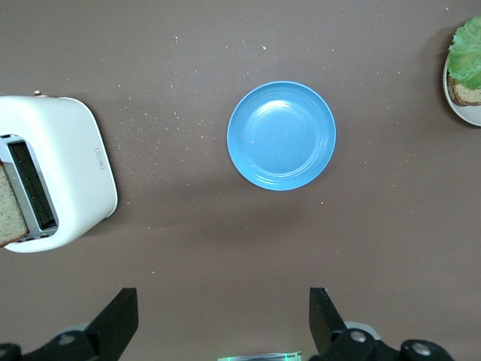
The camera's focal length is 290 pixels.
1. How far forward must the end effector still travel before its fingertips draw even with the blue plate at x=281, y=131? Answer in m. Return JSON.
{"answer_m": 0.39}
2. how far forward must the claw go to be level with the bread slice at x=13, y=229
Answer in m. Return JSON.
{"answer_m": 0.23}
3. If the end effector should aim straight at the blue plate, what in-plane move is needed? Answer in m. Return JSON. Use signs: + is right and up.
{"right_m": 0.08, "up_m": 0.13}
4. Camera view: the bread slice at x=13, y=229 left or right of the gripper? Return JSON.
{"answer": "left"}
